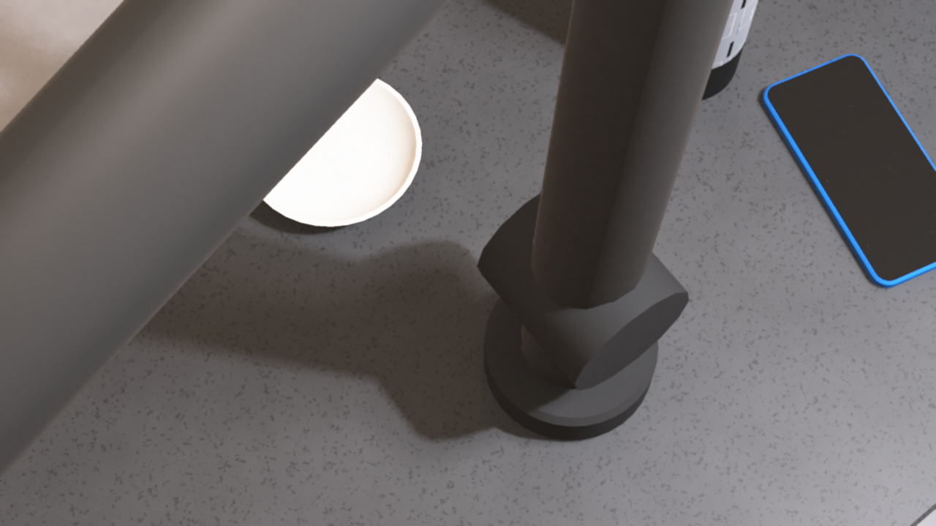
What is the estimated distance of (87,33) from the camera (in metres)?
2.12

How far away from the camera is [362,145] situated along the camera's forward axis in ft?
3.35

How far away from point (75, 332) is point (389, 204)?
0.60 meters

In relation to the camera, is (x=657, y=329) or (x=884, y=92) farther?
(x=884, y=92)

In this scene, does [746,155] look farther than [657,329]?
Yes

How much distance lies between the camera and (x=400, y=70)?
1049 mm

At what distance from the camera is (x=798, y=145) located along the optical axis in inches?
40.06

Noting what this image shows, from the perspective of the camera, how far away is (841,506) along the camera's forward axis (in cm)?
92.5

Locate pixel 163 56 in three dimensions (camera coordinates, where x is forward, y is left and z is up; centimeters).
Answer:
(38.0, 7.5, 5.1)

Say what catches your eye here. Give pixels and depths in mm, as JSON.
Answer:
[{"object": "phone", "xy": [861, 165], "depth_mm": 1012}]

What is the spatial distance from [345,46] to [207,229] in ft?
0.19

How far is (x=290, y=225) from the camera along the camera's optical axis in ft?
3.28

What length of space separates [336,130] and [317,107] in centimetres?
63.4

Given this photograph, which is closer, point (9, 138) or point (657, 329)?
point (9, 138)

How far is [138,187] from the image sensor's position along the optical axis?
0.38 m

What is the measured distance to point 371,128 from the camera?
1.02 meters

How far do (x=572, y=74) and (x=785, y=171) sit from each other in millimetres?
413

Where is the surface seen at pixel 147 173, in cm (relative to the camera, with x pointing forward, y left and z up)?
(38.0, 7.9, 2.2)
